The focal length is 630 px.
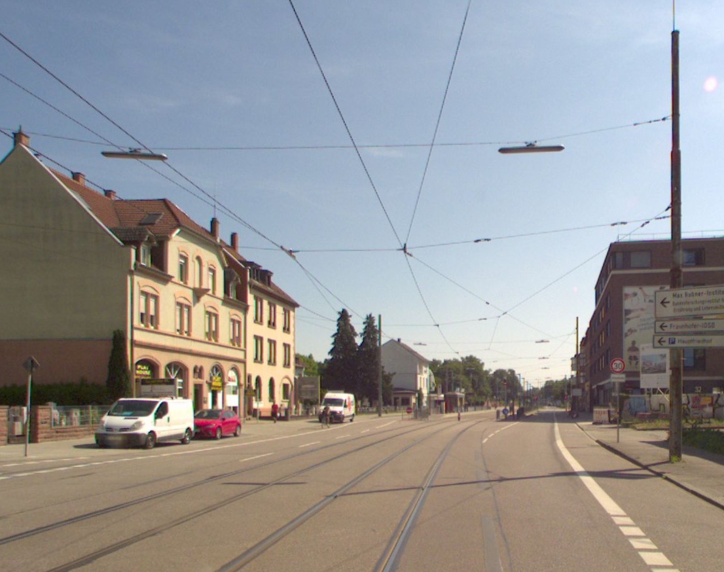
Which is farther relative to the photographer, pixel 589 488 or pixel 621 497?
pixel 589 488

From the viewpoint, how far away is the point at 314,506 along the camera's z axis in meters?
9.42

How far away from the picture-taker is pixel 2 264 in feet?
137

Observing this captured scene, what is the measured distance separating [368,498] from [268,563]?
4191 millimetres

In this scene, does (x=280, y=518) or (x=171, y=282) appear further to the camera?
(x=171, y=282)

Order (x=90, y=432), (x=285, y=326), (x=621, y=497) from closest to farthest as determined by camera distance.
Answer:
(x=621, y=497)
(x=90, y=432)
(x=285, y=326)

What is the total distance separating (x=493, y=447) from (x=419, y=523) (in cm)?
1419

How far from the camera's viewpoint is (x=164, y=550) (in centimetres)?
681

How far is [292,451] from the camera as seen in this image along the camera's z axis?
21.2 m

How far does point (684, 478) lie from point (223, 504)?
28.2 feet

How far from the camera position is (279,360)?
62.2 meters

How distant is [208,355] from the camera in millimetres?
48383

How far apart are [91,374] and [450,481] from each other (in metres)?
32.0

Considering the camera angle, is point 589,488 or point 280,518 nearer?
point 280,518

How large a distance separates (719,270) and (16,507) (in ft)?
200

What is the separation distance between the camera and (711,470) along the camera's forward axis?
1219cm

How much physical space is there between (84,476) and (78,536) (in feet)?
24.2

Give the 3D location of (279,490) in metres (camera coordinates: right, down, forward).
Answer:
(-1.42, 3.58, 11.37)

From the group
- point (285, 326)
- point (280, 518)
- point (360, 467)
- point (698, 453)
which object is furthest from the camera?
point (285, 326)

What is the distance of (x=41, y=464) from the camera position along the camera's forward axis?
18.2 metres

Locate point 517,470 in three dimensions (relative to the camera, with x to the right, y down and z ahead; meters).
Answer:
(3.52, 4.10, 13.67)

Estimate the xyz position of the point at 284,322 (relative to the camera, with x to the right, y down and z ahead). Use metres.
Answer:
(-7.00, 3.72, 64.77)

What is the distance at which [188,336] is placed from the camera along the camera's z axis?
152ft
